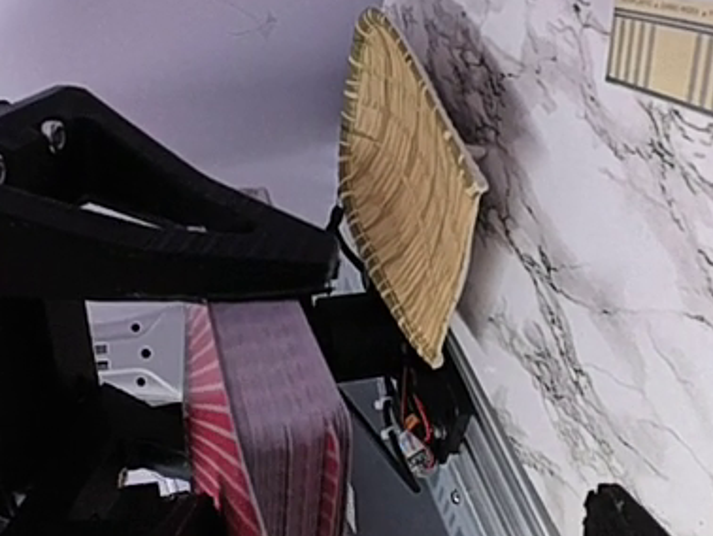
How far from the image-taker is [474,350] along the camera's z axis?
0.372 metres

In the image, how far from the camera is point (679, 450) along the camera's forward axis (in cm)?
20.6

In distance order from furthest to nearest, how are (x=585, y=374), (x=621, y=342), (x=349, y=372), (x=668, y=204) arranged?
(x=349, y=372) > (x=585, y=374) > (x=621, y=342) > (x=668, y=204)

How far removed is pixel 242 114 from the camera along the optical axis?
1.851ft

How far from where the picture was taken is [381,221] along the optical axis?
43.7 cm

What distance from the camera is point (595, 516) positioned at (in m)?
0.093

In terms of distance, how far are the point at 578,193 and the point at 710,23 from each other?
0.368 ft

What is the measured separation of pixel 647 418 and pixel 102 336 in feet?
1.072

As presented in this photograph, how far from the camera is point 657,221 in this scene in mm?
210

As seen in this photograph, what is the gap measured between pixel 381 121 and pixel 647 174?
240 millimetres

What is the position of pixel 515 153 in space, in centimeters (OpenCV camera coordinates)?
(7.7, -5.5, 30.4)

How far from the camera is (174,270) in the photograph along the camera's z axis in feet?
0.330

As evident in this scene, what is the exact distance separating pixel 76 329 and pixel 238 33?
40.7cm

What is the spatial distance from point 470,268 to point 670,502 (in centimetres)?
18.3

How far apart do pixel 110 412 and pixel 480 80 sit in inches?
9.95

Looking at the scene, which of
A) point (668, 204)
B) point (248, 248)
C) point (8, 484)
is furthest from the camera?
point (668, 204)

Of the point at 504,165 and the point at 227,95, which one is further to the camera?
the point at 227,95

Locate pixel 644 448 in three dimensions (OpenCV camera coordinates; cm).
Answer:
(10.8, 7.1, 22.5)

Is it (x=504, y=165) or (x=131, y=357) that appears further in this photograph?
(x=131, y=357)

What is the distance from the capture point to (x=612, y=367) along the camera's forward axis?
24.4cm

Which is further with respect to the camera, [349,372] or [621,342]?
[349,372]

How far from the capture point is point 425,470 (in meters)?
0.447

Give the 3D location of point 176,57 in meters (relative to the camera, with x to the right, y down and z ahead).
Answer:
(-0.153, -0.173, 0.512)
